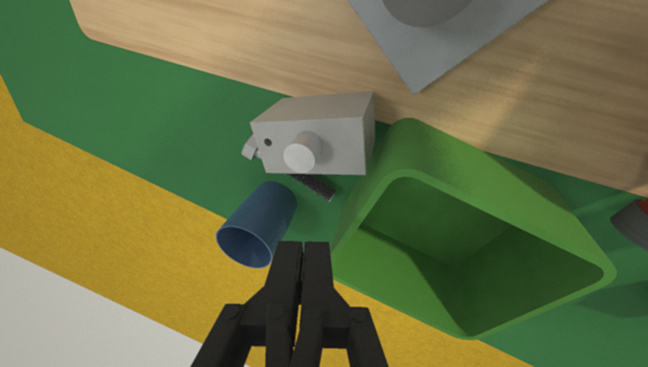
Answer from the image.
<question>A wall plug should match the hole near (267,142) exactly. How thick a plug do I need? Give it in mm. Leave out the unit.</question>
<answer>5</answer>
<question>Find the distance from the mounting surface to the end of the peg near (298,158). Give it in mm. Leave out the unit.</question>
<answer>15</answer>
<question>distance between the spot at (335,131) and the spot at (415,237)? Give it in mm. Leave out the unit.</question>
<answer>127</answer>
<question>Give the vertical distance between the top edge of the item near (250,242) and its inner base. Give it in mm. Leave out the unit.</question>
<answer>50</answer>
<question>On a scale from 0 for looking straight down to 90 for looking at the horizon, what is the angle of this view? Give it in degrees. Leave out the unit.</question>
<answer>39</answer>
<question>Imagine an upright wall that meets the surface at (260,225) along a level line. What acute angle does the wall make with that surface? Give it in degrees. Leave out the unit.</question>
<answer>1</answer>
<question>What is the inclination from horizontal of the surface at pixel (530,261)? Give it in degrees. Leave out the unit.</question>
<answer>90</answer>
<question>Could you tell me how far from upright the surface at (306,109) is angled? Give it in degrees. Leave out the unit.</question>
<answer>0</answer>
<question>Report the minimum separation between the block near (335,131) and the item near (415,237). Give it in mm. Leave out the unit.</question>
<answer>4</answer>
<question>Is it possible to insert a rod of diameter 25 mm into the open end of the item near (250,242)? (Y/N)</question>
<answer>Y</answer>
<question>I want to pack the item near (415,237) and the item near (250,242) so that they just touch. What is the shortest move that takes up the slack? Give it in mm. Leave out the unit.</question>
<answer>39</answer>
